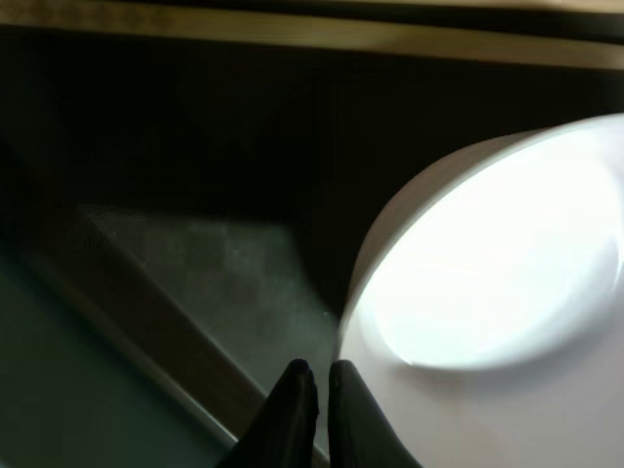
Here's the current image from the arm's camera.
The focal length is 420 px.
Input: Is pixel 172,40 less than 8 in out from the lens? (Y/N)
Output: Y
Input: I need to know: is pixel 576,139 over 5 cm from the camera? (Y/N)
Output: Y
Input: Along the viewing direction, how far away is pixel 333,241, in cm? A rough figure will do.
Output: 13 cm
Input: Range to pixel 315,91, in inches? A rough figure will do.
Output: 5 in
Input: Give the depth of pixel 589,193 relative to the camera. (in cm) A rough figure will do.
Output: 13 cm
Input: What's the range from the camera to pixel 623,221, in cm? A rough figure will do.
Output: 13 cm
